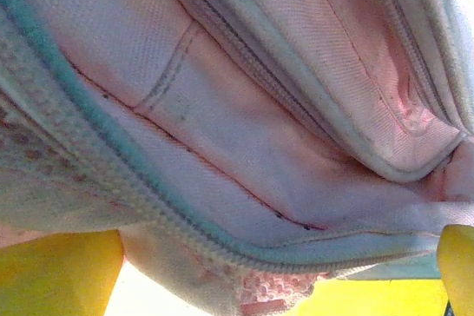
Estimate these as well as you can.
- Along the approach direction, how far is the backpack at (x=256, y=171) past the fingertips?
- 1.4 cm.
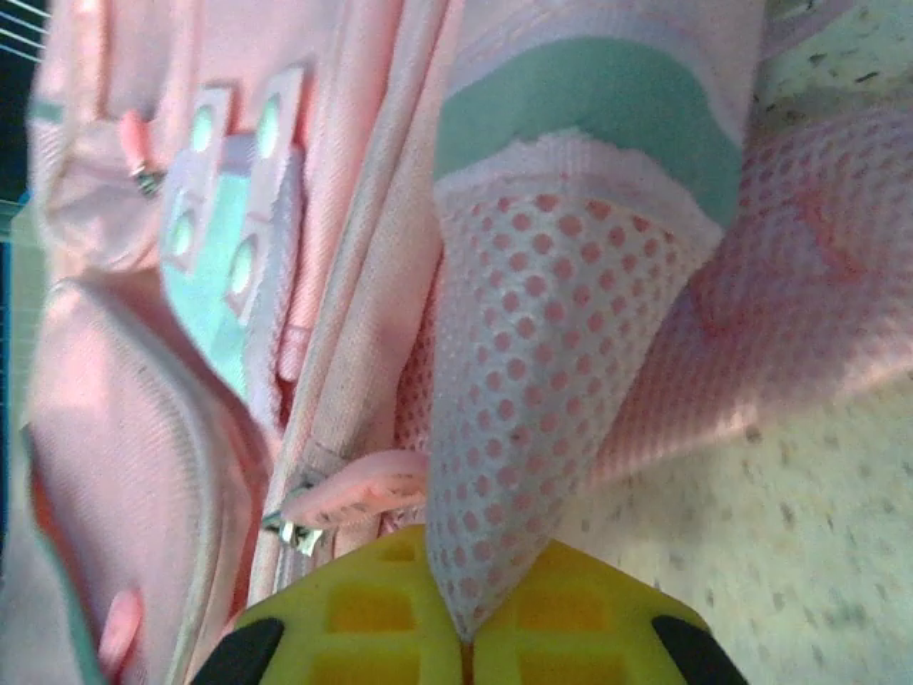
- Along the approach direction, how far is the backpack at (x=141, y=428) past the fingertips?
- 8.8 cm.
